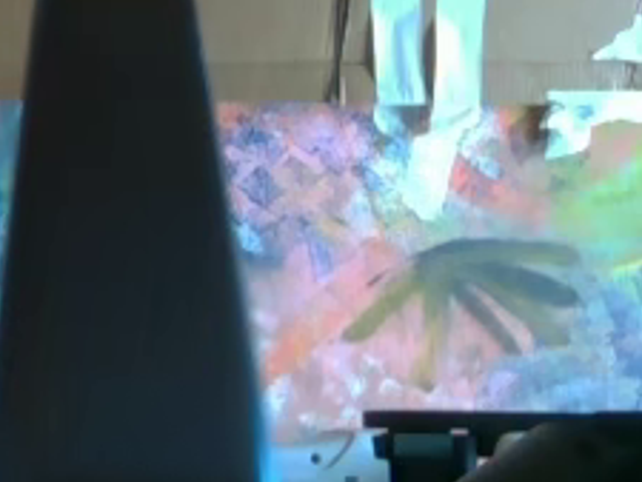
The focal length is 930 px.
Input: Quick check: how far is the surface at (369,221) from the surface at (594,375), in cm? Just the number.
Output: 40.8
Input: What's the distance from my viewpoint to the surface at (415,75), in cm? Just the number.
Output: 102.4
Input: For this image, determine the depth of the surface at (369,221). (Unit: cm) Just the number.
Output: 112.6
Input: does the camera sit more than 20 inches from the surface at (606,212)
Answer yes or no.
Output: yes
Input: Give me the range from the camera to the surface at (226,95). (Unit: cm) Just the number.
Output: 99.6
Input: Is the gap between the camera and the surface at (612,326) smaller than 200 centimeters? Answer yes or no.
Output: yes
